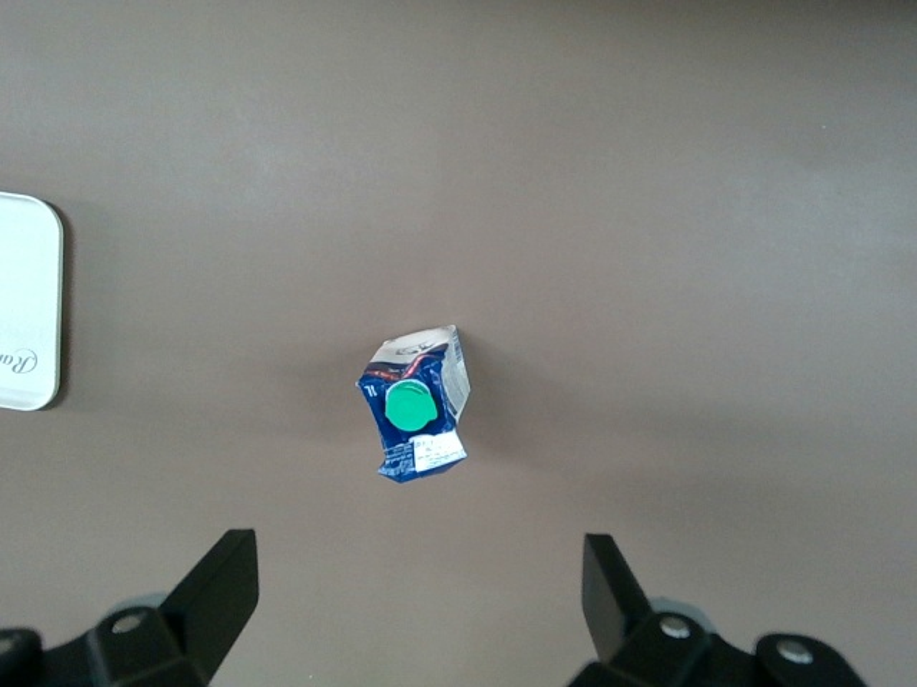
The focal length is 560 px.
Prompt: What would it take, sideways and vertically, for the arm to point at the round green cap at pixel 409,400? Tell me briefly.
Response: Correction is 0.022 metres left and 0.001 metres up.

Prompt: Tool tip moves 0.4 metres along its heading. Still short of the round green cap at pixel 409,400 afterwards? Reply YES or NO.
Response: NO

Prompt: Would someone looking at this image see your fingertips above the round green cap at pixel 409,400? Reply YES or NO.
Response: NO.

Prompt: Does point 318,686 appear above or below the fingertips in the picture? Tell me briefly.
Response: In the picture, point 318,686 is below the fingertips.

